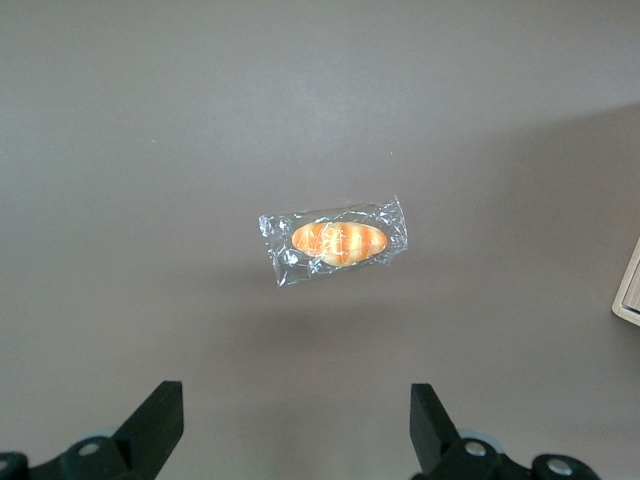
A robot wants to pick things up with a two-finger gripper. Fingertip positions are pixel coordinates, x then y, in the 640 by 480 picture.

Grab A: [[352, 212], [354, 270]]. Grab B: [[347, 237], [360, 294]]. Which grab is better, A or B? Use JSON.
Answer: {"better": "A", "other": "finger_hits_object"}

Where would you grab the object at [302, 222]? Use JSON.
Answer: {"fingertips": [[333, 211], [342, 271]]}

